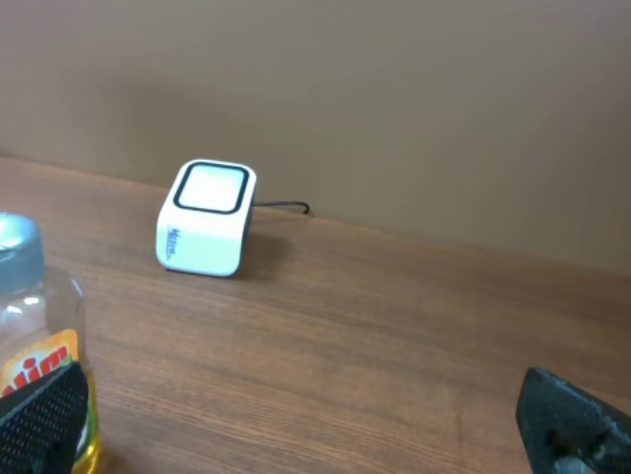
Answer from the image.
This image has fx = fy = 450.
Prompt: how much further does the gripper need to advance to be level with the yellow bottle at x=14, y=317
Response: 8.9 centimeters

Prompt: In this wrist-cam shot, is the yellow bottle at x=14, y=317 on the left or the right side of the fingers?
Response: left

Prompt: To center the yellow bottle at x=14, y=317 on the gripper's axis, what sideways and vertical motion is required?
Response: left: 12.8 centimeters and down: 4.8 centimeters

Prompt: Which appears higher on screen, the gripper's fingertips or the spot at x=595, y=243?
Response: the spot at x=595, y=243

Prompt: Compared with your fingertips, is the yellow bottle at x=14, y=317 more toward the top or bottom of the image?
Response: top

